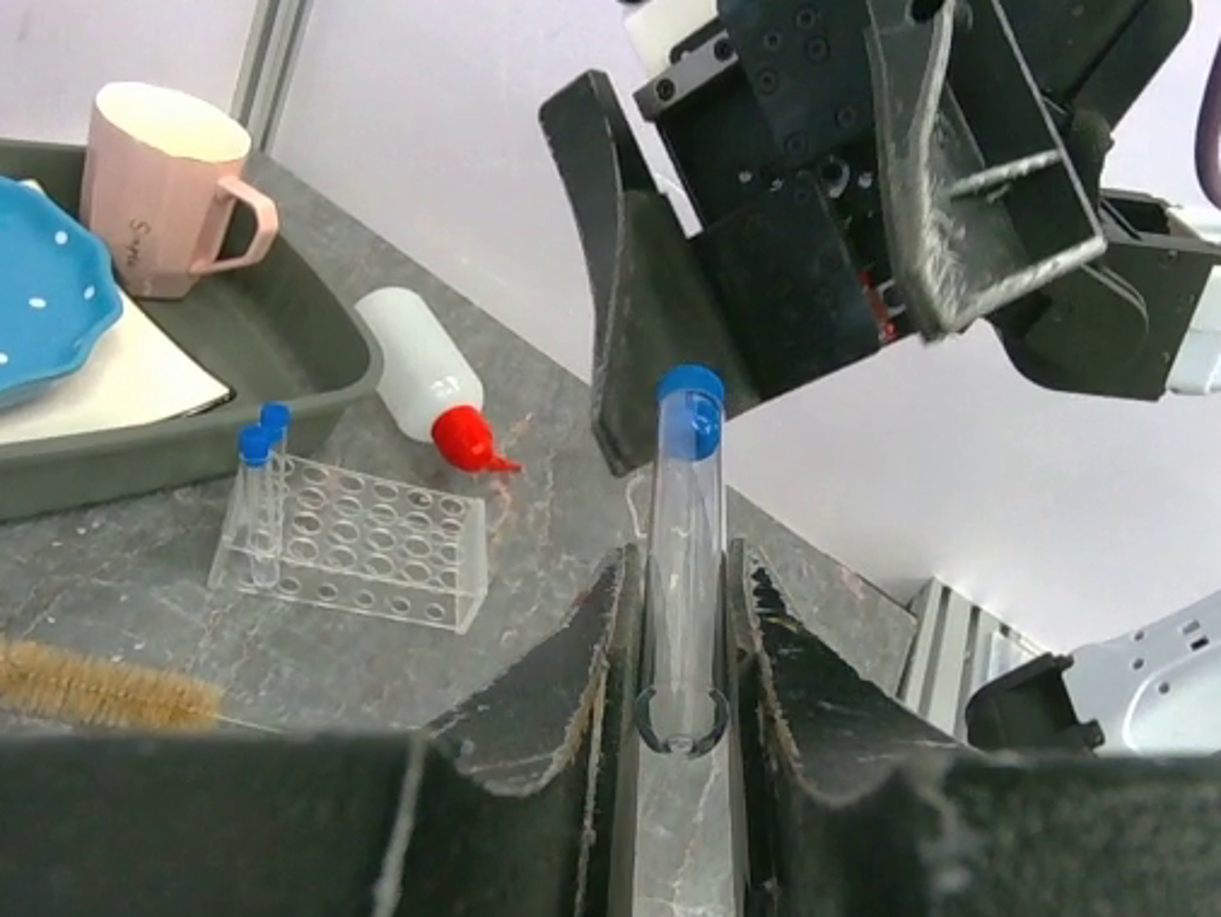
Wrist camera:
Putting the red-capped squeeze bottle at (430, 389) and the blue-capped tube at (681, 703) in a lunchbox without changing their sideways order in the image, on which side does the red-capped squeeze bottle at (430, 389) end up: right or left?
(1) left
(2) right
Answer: 1
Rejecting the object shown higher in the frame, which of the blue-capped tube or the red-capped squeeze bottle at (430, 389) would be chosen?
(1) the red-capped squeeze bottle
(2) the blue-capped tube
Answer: 2
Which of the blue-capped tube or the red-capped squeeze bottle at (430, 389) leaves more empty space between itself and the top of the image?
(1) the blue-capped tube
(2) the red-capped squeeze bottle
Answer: 1
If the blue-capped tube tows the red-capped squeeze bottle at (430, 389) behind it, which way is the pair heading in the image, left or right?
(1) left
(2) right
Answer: 2
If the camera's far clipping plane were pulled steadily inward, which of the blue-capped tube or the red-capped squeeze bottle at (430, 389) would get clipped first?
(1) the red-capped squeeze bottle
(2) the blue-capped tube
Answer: 1
